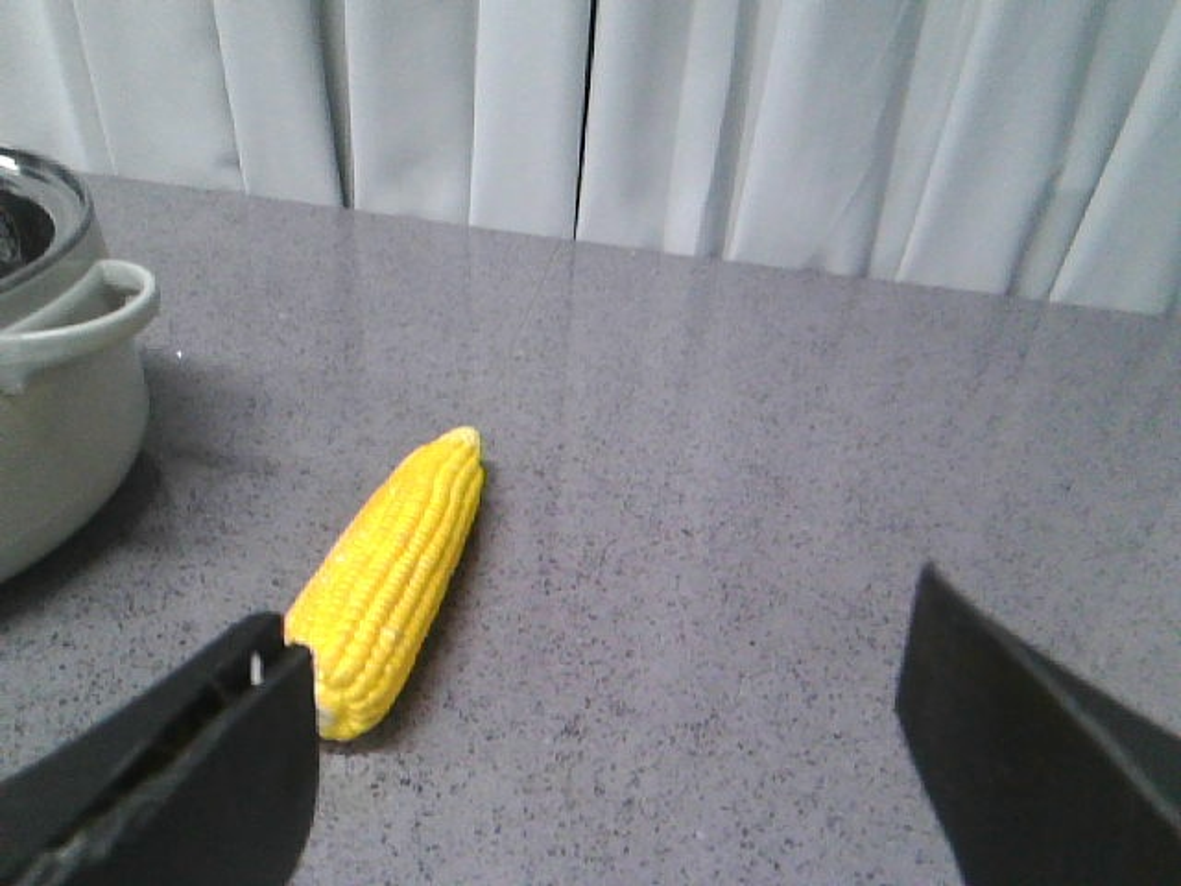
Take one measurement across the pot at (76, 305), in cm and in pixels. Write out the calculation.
Actual span ≈ 15.0 cm
Opposite edges: (79, 181), (79, 526)
Span in pixels = 526 - 181 = 345 px
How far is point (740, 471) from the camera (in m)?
0.503
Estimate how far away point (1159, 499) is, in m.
0.517
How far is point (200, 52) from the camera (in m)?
0.725
